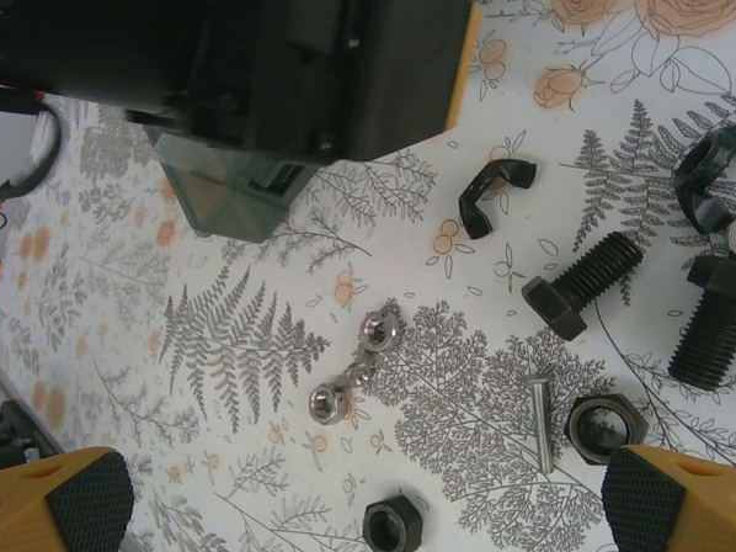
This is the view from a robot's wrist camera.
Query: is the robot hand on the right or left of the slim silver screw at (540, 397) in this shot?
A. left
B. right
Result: A
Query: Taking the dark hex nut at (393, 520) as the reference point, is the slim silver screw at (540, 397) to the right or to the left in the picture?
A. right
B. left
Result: A
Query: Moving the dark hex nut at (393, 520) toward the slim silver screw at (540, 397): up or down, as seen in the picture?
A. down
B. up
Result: B
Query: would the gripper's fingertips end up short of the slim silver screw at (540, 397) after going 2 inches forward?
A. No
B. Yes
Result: B
